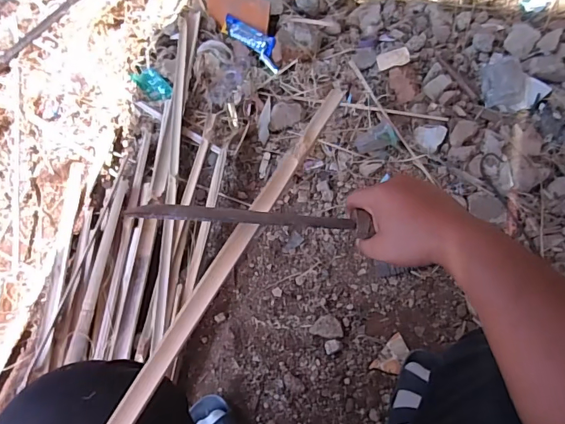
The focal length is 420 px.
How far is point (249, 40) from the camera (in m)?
1.013
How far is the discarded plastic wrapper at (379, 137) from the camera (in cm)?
97.4
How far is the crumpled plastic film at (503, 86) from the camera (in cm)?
103.7
